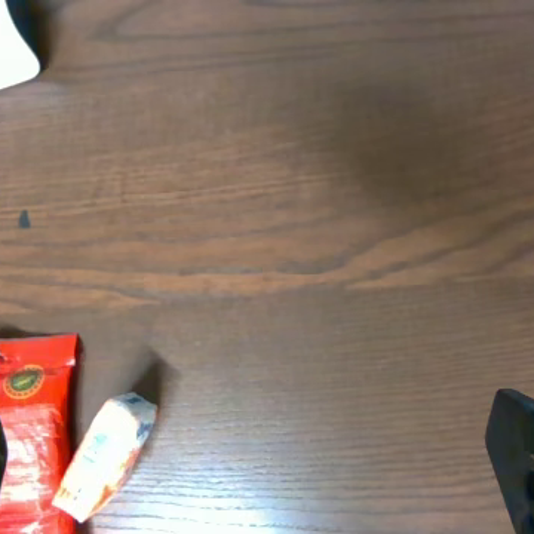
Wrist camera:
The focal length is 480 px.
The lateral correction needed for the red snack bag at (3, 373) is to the left.
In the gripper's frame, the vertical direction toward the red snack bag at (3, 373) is down.
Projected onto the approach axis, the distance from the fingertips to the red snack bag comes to 21 cm.
